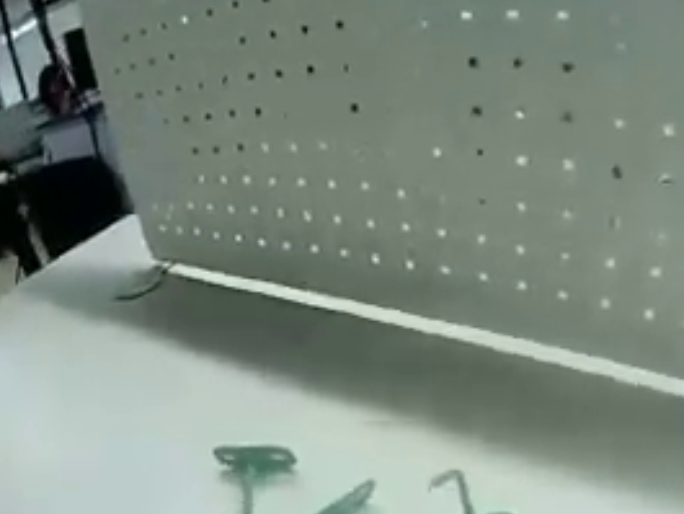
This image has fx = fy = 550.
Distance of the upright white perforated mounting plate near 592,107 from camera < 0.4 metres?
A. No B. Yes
B

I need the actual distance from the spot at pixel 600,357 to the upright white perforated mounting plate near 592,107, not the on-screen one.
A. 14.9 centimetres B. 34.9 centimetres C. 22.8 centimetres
A

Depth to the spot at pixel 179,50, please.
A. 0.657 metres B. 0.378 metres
B

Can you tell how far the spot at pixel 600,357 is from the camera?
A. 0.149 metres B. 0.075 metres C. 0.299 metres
C

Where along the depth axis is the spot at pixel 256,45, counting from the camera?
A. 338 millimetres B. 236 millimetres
A

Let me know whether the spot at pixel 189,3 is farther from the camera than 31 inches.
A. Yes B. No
B

